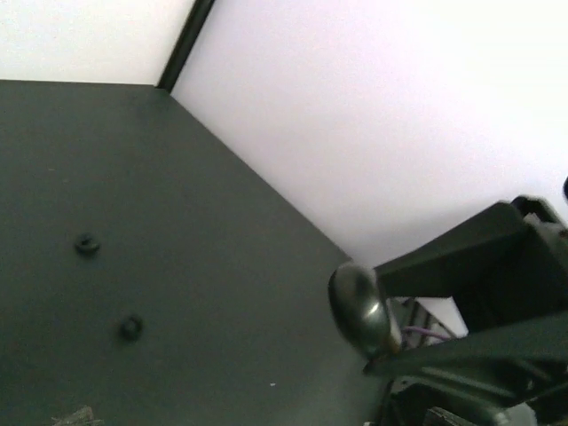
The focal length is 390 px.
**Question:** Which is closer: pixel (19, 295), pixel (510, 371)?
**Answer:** Pixel (510, 371)

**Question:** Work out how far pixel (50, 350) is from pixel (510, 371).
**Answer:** 346 mm

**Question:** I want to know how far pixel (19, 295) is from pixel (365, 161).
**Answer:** 611 mm

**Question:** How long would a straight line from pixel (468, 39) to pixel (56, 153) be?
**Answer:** 659 mm

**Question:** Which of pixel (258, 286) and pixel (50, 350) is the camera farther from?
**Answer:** Pixel (258, 286)

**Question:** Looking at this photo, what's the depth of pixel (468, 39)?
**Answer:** 648 mm

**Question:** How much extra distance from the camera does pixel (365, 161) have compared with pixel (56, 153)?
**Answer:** 255 mm

